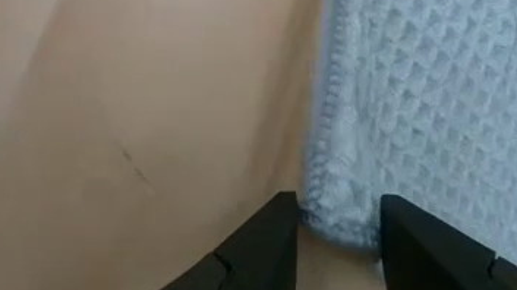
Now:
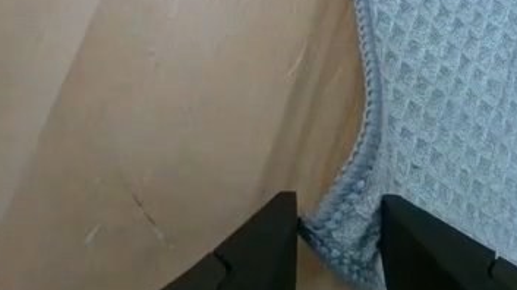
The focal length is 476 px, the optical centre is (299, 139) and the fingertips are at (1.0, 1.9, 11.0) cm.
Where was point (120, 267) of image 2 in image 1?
[109, 224]
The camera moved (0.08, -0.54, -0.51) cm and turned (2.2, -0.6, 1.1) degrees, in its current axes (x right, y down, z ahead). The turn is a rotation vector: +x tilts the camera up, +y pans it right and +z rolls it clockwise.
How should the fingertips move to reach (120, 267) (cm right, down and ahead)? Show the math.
Same point in image 1: (109, 224)
Lens distortion: small
Corrected for the turn = (109, 224) rotated by (-2.2, 0.6, -1.1) degrees = (115, 246)
Parallax in y = 246 − 267 = -21 px
Pixels from centre = 246 − 139 = 107 px
Depth = (focal length × move down − pixels from centre × move ahead) ÷ parallax = (476 × (-0.54) − 107 × (-0.51)) ÷ (-21) = (-257.04 − (-54.57)) ÷ (-21) = -202.47 ÷ (-21) = 9.6 cm
Right of the camera = (x − centre x) × depth ÷ focal length = (120 − 299) × 9.6 ÷ 476 = -3.6 cm
Down from the camera = (y − centre y) × depth ÷ focal length = (267 − 139) × 9.6 ÷ 476 = 2.6 cm
Offset = (right, down, depth) − fingertips = (-3.6, 2.6, 9.6) − (1.0, 1.9, 11.0) = (-4.6, 0.7, -1.4) cm
Would the fingertips close on that exact spot? maybe
